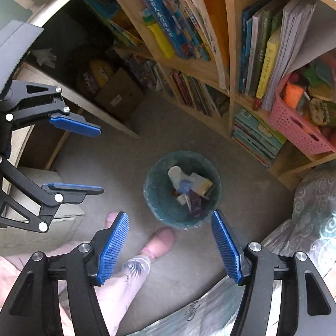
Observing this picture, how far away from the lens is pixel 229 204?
2.333ft

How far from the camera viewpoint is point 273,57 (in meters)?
0.188

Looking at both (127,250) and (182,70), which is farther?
(127,250)

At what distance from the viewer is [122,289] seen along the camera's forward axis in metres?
0.413

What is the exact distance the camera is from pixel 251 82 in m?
0.323

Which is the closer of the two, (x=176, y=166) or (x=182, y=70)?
(x=182, y=70)

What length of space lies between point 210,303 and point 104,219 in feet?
2.263

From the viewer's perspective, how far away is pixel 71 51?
0.582 meters

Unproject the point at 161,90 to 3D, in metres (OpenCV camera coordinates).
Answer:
(-0.032, -0.406, 0.829)

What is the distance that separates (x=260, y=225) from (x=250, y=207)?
0.101 m

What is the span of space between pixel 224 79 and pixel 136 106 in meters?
0.666

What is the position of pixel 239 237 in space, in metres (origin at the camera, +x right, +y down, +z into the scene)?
(0.039, 0.038, 0.082)

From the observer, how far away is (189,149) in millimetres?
802

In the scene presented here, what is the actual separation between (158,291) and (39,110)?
0.927 meters

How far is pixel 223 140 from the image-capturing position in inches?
30.04

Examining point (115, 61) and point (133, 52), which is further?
point (115, 61)

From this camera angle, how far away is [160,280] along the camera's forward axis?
2.384ft
